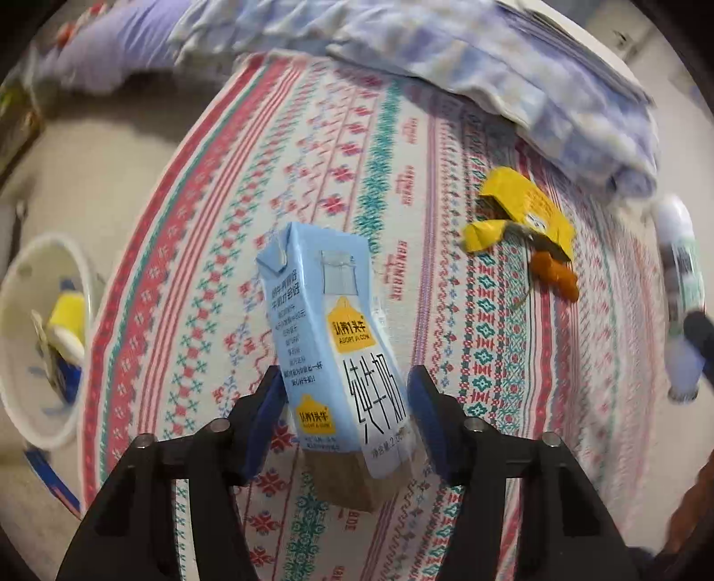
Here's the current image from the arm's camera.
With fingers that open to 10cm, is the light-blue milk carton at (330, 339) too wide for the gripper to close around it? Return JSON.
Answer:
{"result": false}
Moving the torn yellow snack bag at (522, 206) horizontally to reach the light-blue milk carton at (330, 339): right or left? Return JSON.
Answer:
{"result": "left"}
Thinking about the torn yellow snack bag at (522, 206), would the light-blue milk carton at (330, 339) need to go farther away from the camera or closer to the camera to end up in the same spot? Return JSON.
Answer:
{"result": "farther"}
